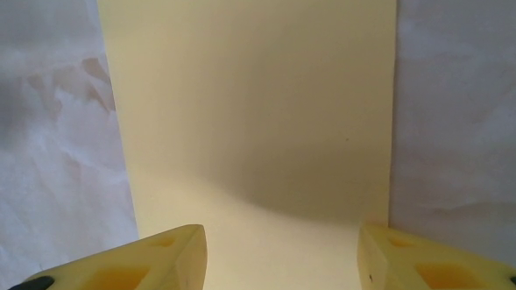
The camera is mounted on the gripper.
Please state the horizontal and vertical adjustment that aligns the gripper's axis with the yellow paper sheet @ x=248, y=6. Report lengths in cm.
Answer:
left: 0.9 cm, then up: 5.7 cm
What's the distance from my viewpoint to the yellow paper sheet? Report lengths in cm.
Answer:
9.4 cm
